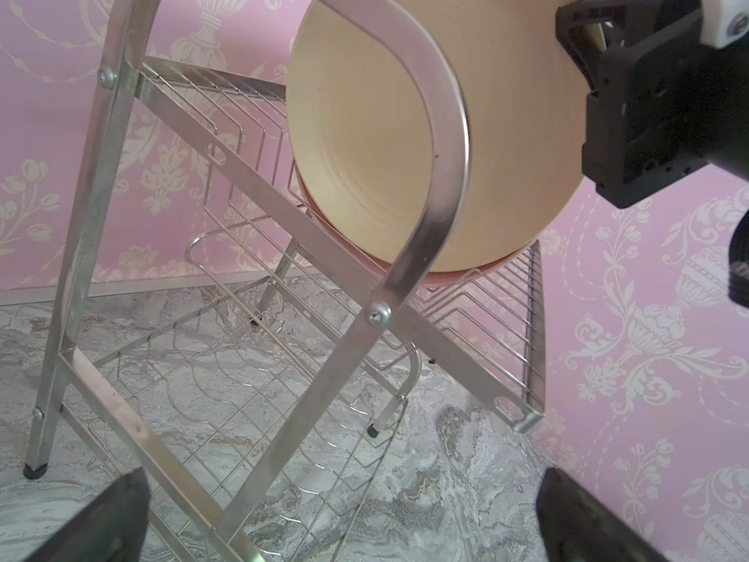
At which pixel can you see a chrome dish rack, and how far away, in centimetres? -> (147, 97), 19.3 cm
